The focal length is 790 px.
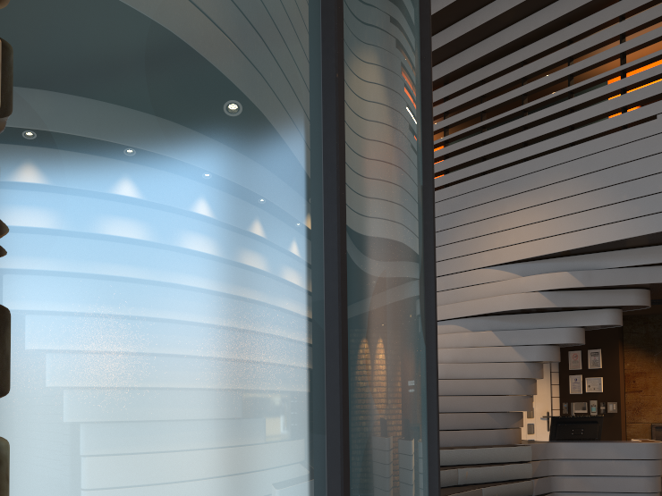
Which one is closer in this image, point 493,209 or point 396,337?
point 396,337

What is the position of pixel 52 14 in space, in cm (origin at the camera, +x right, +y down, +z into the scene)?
(-30, -24, 87)

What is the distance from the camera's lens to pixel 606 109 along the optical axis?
26.2 ft

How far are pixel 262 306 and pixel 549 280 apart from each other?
7619 mm

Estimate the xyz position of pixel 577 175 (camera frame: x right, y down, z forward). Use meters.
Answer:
(2.45, -0.70, 8.12)

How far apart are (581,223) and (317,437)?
736 cm

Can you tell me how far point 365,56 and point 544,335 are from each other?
760 centimetres

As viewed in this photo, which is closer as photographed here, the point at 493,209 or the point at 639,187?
the point at 639,187

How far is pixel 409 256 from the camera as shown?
5.01 feet

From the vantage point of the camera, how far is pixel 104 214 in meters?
0.87

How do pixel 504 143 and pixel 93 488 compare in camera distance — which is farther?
pixel 504 143

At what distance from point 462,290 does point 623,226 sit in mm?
2098

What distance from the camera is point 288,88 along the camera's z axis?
1.15 m

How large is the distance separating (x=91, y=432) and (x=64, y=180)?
0.88 feet

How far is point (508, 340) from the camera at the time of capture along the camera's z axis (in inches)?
341

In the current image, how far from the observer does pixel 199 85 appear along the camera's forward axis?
1.00 metres

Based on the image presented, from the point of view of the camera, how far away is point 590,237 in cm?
789

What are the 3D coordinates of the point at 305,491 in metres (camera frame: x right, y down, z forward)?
(-0.03, 0.34, 1.06)

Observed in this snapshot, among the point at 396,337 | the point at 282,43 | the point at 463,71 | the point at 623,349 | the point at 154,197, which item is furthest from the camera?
the point at 623,349

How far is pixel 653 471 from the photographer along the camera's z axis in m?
8.34

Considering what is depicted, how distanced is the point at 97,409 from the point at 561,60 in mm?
8420

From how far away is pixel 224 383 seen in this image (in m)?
0.96

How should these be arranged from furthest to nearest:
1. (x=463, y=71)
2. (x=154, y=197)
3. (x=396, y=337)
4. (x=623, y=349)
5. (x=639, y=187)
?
1. (x=623, y=349)
2. (x=463, y=71)
3. (x=639, y=187)
4. (x=396, y=337)
5. (x=154, y=197)
